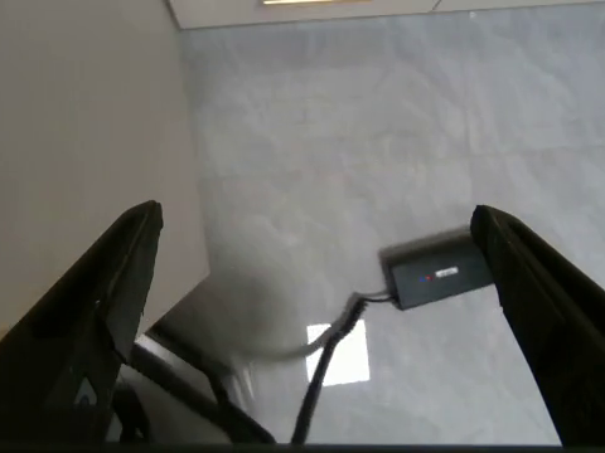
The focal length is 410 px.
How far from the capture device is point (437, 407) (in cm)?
83.1

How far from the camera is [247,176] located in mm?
783

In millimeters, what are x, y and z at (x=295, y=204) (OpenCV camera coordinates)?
(-14, -42, 794)

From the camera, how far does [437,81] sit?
0.817 meters

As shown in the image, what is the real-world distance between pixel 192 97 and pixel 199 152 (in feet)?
0.343

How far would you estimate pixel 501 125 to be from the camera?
83.4 centimetres

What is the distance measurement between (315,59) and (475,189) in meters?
0.410

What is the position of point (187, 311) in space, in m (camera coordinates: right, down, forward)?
(-0.222, 0.164, 0.781)

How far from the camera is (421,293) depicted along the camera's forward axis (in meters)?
0.779

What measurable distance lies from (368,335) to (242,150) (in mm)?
431

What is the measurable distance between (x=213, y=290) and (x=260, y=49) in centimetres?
46.7

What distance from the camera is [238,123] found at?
775mm

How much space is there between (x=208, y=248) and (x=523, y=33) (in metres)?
0.762

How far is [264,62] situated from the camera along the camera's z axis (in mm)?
772

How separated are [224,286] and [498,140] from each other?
2.029 ft

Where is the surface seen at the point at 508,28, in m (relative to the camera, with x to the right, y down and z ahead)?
(0.413, -0.399, 0.829)

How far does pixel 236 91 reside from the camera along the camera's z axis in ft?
2.525

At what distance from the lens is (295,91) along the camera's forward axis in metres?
0.783
